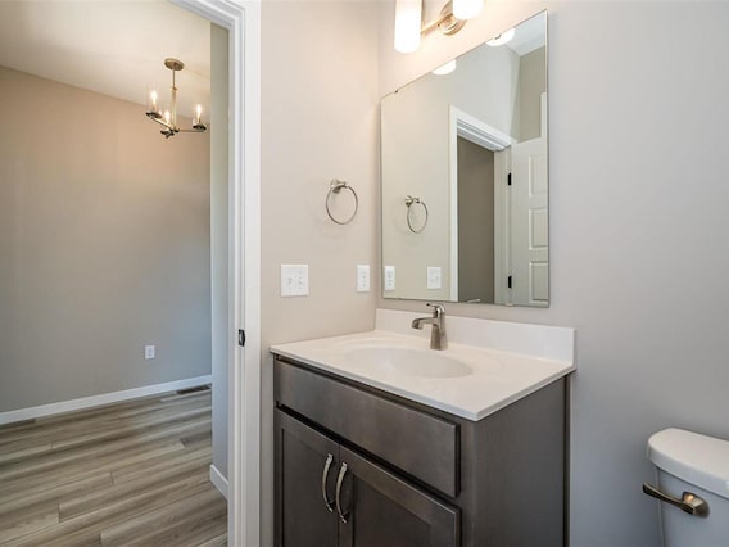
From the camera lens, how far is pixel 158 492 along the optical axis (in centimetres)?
187

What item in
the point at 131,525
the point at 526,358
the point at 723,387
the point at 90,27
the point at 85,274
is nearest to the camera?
the point at 723,387

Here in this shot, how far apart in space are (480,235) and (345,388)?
0.78 metres

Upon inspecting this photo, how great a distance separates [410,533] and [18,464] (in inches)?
100.0

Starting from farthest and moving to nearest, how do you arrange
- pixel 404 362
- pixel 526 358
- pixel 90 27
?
pixel 90 27 > pixel 404 362 > pixel 526 358

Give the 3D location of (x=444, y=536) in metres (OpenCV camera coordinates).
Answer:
(0.17, 0.56, 0.77)

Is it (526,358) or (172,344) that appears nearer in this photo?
(526,358)

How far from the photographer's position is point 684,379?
913mm

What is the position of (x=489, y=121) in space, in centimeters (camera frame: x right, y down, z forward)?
(46, -57, 134)

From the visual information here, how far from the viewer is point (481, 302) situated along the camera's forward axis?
4.40ft

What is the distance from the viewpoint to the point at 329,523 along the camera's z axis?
107 cm

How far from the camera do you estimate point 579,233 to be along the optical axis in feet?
3.61

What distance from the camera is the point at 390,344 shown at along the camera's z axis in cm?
143

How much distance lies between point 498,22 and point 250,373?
1526 mm

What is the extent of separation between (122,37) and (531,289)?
9.09 ft

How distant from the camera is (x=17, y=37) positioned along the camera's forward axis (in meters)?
2.27

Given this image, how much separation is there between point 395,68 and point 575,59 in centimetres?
79

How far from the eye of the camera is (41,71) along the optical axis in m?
2.67

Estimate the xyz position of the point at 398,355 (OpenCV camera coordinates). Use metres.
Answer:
(0.13, 0.31, 1.39)

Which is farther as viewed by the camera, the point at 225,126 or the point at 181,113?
the point at 181,113

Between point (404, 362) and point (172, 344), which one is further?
point (172, 344)

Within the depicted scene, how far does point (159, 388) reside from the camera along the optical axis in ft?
10.8

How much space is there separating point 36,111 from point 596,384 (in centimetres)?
389
